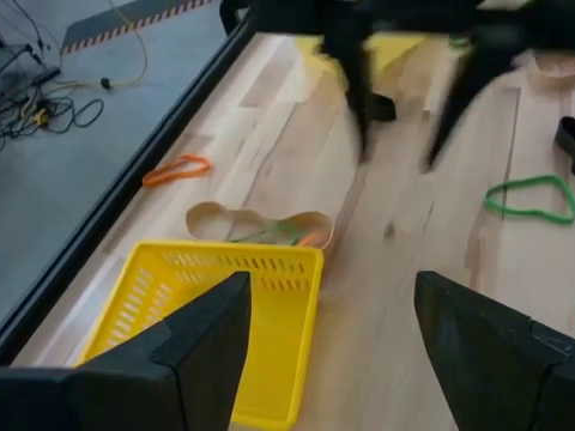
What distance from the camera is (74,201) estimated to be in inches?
73.65

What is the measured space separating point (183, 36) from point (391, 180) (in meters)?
2.662

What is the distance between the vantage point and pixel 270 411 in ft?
0.858

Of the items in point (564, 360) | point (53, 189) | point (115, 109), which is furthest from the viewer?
point (115, 109)

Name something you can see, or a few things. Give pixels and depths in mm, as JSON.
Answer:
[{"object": "basket", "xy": [278, 335], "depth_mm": 292}]

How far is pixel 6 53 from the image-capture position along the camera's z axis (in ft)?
9.338

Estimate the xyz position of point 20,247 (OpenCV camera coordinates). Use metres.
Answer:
(-1.207, 0.144, 1.776)

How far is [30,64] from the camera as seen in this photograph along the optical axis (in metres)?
2.912

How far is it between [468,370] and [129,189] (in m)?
0.410

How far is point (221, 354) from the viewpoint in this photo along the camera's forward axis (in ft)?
0.256

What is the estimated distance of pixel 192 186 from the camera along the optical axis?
41.8 cm

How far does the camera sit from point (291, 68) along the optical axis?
504 mm

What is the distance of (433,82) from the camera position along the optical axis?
422 millimetres

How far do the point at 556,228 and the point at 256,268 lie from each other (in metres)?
0.230

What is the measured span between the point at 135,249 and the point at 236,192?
0.125m

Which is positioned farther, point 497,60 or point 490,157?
point 490,157

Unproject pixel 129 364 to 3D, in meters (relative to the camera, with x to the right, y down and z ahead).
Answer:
(-0.024, 0.022, 0.058)

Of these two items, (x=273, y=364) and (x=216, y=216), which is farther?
(x=216, y=216)
